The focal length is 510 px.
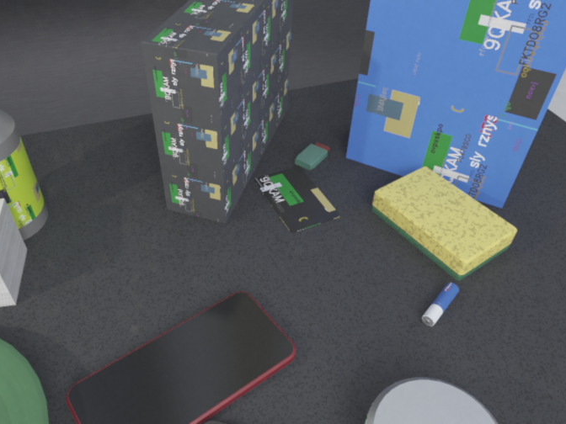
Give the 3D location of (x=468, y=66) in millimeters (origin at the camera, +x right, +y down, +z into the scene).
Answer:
(159, -124, 442)

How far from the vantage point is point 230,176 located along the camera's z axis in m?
0.461

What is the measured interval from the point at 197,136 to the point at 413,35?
0.680 feet

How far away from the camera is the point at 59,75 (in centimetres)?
84.9

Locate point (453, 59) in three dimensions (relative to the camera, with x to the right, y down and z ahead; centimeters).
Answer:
(14.6, -13.1, 44.4)

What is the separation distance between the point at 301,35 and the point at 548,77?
622 mm

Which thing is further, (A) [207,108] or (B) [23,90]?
(B) [23,90]

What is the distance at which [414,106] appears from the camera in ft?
1.600

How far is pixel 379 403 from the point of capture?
0.322m

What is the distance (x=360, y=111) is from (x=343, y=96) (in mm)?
148

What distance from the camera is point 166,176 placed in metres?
0.461

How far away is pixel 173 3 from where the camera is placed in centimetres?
84.2

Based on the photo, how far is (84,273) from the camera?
1.412 feet

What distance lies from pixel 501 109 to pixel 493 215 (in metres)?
0.094

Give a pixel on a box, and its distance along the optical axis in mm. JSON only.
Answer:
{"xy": [216, 98], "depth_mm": 389}

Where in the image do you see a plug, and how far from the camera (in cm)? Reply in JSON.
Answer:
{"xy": [312, 156], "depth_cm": 55.0}

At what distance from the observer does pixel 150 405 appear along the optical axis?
1.117ft

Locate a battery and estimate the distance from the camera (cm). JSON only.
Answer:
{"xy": [440, 304], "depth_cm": 41.0}

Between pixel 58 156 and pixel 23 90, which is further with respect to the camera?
pixel 23 90

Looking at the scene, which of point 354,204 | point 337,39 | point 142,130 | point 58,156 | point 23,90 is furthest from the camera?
point 337,39
